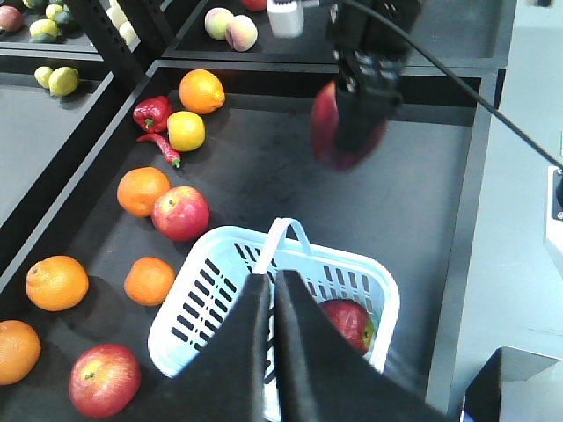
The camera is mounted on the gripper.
Estimate the camera's range to the surface at [154, 187]. [m] A rough figure will do.

0.79 m.

Estimate the camera's range to the pale blue basket seen at [204, 280]. [m] A rough figure will do.

0.59 m.

Estimate the camera's range to the surface at [195, 294]. [m] A rough figure will do.

0.58 m.

